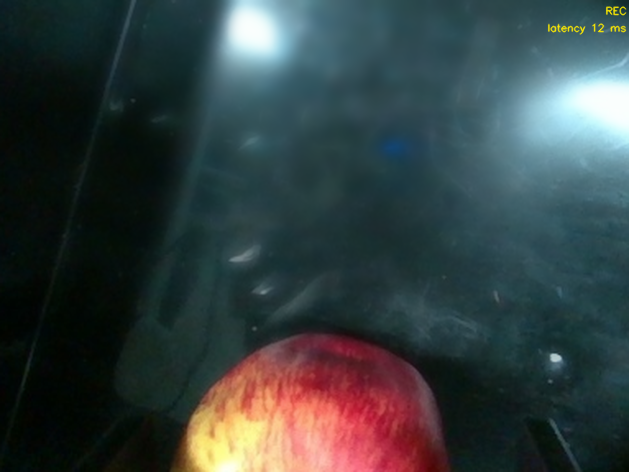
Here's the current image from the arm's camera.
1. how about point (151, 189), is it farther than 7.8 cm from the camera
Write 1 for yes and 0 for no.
1
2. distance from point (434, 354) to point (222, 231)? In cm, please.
7.2 cm
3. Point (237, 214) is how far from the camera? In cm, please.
19.0 cm
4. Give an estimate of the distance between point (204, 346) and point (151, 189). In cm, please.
5.0 cm
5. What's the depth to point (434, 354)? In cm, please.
18.7 cm
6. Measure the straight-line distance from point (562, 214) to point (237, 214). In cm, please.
9.4 cm
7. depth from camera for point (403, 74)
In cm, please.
17.6 cm
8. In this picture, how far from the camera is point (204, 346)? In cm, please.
19.8 cm
